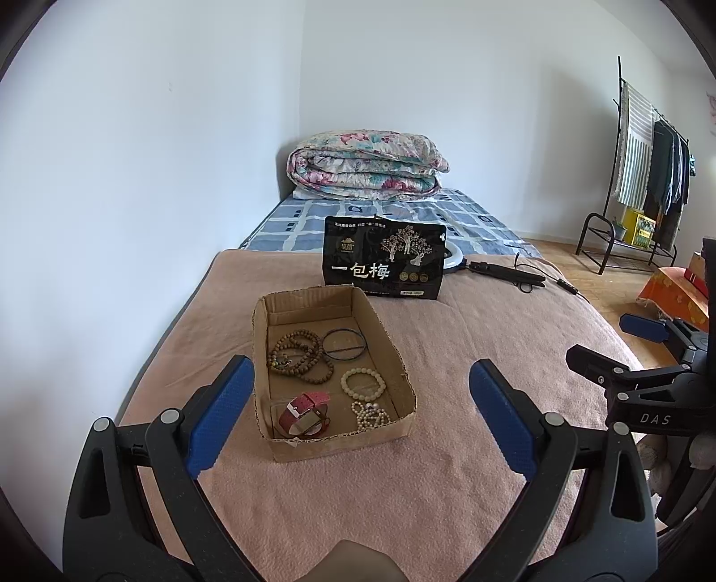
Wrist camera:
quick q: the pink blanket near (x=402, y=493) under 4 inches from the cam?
No.
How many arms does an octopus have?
An octopus has eight arms.
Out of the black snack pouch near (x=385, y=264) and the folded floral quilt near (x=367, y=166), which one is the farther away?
The folded floral quilt.
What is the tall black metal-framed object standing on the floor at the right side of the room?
It is a clothes rack with garments hanging on it.
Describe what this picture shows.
Black gripper arms with blue pads reach over a bed where an open cardboard box of jewelry sits in front of a black packet, with folded bedding and a clothes rack further back.
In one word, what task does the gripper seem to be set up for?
Sorting
